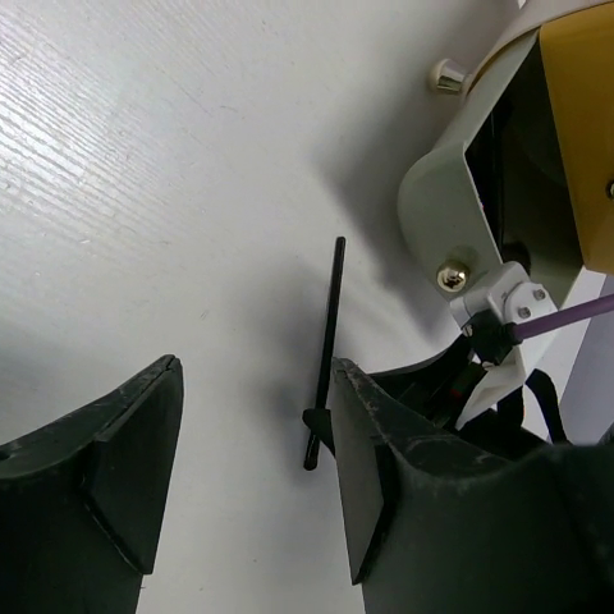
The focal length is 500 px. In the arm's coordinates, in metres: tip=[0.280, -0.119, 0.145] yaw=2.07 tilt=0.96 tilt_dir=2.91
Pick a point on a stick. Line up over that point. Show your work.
Stick: at (328, 333)
Spot straight below the gripper: (77, 301)
Error right in the picture ≈ 0.177 m
Error up in the picture ≈ -0.047 m
Picture right, in the arm's axes = (cos(yaw), sin(yaw)) = (cos(2.07), sin(2.07)) = (-0.479, 0.878)
Picture up, in the arm's axes = (-sin(yaw), cos(yaw)) = (-0.878, -0.479)
Move = error right × picture right + error up × picture up = 0.177 × (-0.479, 0.878) + (-0.047) × (-0.878, -0.479) = (-0.044, 0.178) m
New position = tip + move = (0.280, -0.119) + (-0.044, 0.178) = (0.236, 0.059) m
Distance to move = √((-0.044)² + 0.178²) = 0.183 m
Already lined up (within 0.02 m)? 0.183 ≥ 0.02, so no
